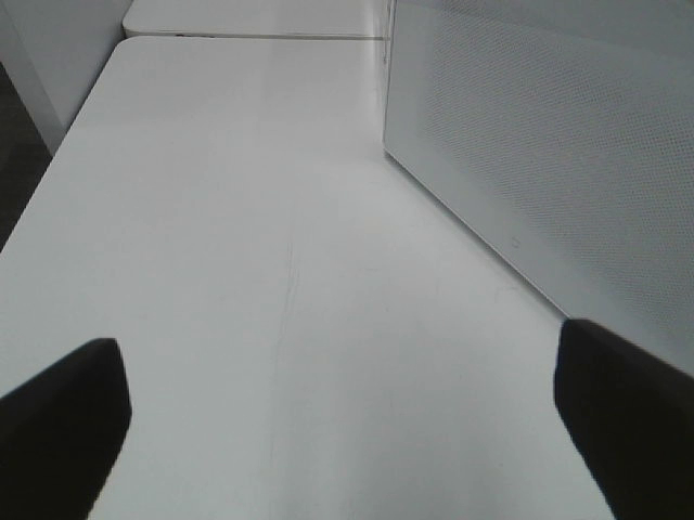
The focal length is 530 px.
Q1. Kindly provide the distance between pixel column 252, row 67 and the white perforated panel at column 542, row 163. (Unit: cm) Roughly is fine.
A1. 41 cm

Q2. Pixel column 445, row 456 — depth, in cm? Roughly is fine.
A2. 36 cm

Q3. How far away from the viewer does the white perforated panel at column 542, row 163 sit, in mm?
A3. 370 mm

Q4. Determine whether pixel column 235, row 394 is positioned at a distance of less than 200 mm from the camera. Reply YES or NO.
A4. NO

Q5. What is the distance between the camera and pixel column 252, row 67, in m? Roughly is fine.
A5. 0.66 m

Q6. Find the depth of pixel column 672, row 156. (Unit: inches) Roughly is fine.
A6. 11 in

